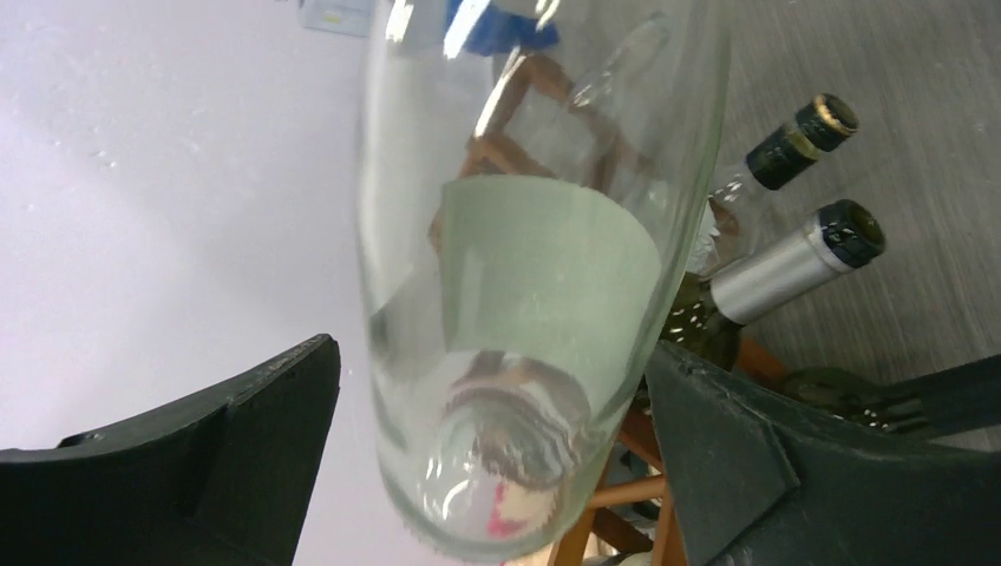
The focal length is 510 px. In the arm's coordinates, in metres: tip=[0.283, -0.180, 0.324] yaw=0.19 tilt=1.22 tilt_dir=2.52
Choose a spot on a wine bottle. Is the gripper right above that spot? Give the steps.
Wine bottle: at (822, 124)
Where the gripper would land: (961, 284)
Gap right in the picture: about -0.034 m
Gap up in the picture: about 0.088 m
Picture right, in the arm's axes = (cos(yaw), sin(yaw)) = (cos(0.19), sin(0.19)) = (0.982, 0.189)
Picture up, in the arm's axes = (-sin(yaw), cos(yaw)) = (-0.189, 0.982)
Move = gap right * picture right + gap up * picture up = -0.034 * (0.982, 0.189) + 0.088 * (-0.189, 0.982) = (-0.050, 0.080) m
Goal = tip + move = (0.283, -0.180) + (-0.050, 0.080) = (0.233, -0.100) m
Distance to move = sqrt((-0.050)^2 + 0.080^2) = 0.094 m
Lined up (within 0.02 m)? 0.094 >= 0.02, so no
